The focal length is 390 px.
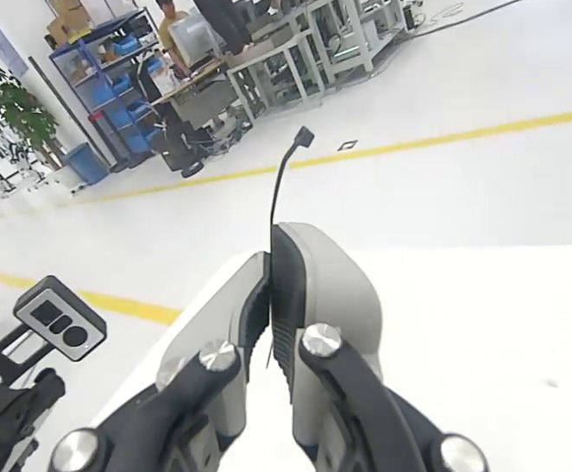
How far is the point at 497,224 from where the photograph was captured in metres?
1.485

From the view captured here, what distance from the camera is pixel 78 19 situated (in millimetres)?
4456

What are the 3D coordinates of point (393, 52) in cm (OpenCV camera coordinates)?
(112.5, -192.8, 416.8)

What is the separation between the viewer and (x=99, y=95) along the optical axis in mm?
4809

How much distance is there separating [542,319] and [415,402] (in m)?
0.147

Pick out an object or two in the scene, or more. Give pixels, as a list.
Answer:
- black zip tie (304,136)

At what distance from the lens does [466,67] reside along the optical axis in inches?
114.95

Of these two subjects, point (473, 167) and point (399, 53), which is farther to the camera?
point (399, 53)

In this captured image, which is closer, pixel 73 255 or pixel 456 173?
pixel 456 173

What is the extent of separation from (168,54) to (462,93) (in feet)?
10.185

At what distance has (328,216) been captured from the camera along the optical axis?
2072 millimetres

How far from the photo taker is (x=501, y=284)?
1.415 feet

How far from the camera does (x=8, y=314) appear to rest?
9.616 ft

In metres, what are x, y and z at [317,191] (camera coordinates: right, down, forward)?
(0.186, -0.261, 2.363)

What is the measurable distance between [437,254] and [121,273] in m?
2.565

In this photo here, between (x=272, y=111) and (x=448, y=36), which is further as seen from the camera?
(x=272, y=111)

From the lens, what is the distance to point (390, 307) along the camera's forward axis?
0.470 meters

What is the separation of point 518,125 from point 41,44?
526.9 centimetres
